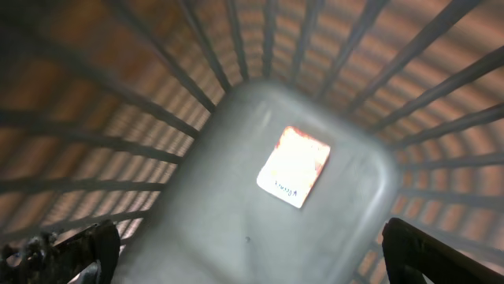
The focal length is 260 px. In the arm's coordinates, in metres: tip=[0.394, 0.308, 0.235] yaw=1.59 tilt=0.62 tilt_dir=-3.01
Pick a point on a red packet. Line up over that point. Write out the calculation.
Red packet: at (289, 173)
Where the gripper would land: (265, 199)
Offset right in the picture ~ 0.028 m
Offset up in the picture ~ 0.030 m
Picture right, in the arm's axes = (cos(yaw), sin(yaw)) = (cos(1.59), sin(1.59)) = (-0.019, 1.000)
Picture up, in the arm's axes = (-sin(yaw), cos(yaw)) = (-1.000, -0.019)
Move = offset right * picture right + offset up * picture up = 0.028 * (-0.019, 1.000) + 0.030 * (-1.000, -0.019) = (-0.031, 0.027) m
Goal = tip + move = (0.394, 0.308) + (-0.031, 0.027) = (0.363, 0.335) m
Distance to move = sqrt((-0.031)**2 + 0.027**2) = 0.041 m
Lined up before moving (within 0.02 m)? 0.041 >= 0.02, so no
